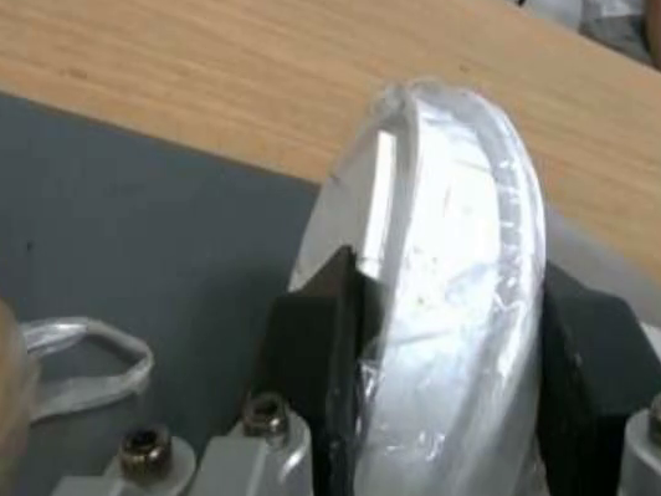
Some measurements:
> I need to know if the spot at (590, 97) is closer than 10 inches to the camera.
no
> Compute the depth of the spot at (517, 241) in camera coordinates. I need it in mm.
The depth is 107 millimetres.
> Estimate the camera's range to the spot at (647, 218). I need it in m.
About 0.323 metres.
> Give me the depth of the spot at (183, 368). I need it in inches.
Depth: 6.3 inches.
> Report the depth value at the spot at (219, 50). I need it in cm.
The camera is 26.3 centimetres from the spot at (219, 50).
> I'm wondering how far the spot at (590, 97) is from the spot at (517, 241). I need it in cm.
Roughly 33.8 centimetres in a straight line.
